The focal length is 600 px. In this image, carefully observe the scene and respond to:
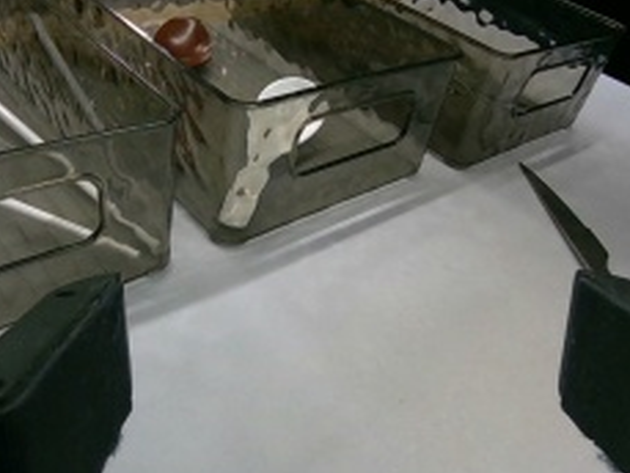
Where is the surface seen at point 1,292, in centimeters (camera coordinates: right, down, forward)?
(-11.4, 2.0, 21.2)

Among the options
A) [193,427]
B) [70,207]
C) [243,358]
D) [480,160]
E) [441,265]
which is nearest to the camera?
[193,427]

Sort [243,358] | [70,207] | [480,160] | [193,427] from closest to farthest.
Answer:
1. [193,427]
2. [243,358]
3. [70,207]
4. [480,160]

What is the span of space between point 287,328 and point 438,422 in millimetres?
72

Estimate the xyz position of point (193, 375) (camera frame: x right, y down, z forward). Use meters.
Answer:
(-0.046, 0.053, 0.225)

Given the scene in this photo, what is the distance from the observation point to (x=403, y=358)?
251 millimetres

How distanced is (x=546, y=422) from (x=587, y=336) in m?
0.168

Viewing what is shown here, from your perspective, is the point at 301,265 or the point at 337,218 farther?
the point at 337,218

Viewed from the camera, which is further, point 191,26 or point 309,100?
point 191,26

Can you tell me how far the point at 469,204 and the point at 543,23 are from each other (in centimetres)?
19.9

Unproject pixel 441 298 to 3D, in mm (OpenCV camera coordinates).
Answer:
(60, 30, 286)

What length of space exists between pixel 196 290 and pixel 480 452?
133 millimetres

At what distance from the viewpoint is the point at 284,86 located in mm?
378

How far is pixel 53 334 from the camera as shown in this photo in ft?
0.245

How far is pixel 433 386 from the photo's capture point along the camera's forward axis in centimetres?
24.2

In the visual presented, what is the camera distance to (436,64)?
0.310 metres

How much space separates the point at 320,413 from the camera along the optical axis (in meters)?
0.222

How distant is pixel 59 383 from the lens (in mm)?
70

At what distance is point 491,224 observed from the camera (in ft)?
1.129

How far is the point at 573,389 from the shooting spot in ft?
0.311

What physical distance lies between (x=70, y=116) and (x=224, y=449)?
199 mm

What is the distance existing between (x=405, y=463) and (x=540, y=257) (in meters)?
0.162

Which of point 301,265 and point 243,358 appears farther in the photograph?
point 301,265
